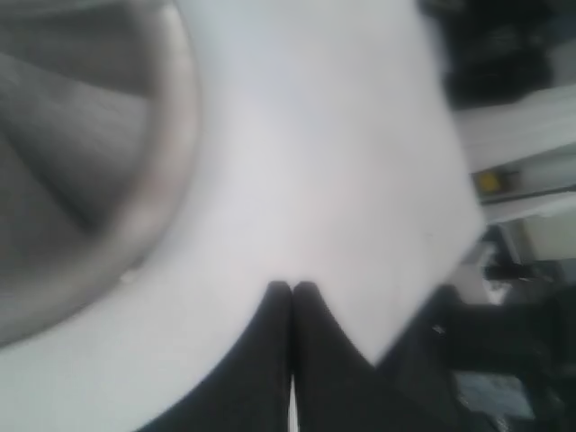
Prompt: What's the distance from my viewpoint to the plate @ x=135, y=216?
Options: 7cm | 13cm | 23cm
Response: 23cm

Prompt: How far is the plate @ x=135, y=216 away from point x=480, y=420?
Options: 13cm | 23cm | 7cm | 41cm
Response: 41cm

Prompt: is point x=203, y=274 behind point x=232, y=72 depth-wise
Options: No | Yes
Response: No

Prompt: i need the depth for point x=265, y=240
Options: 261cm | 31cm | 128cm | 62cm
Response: 31cm

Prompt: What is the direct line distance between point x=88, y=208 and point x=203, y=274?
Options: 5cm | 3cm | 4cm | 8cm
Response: 8cm

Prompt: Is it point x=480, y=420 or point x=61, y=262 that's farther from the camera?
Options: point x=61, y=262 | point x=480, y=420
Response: point x=480, y=420

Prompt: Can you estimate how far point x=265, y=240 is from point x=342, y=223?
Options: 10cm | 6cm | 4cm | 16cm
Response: 10cm

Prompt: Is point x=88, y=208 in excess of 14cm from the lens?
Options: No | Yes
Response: Yes

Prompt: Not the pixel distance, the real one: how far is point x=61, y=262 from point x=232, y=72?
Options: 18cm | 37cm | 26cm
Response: 18cm

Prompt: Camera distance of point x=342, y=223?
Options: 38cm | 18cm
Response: 38cm

